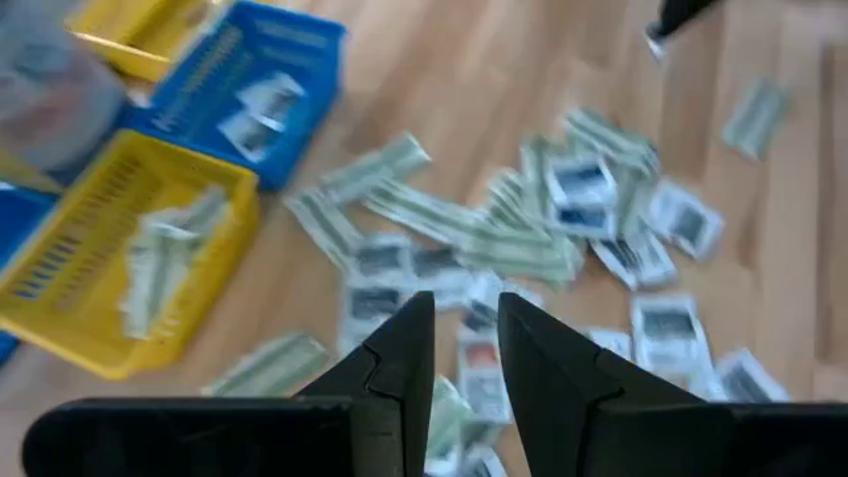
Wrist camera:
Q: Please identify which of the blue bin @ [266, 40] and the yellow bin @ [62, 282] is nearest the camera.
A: The yellow bin
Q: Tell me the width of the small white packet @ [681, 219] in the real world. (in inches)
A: 2.3 in
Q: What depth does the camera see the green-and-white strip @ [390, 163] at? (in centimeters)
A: 36.5 cm
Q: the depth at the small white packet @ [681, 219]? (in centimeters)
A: 33.8 cm
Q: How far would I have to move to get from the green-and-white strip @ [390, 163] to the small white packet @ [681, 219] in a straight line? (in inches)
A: 9.4 in
